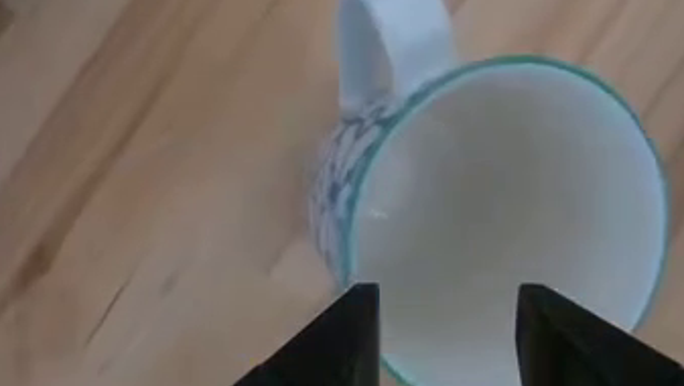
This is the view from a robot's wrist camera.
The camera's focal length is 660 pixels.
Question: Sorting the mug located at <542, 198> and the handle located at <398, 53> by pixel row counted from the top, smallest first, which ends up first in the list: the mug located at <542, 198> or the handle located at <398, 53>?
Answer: the handle

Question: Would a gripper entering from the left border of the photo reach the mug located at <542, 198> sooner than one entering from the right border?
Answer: no

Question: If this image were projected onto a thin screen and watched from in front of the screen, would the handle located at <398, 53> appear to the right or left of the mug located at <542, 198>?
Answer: left

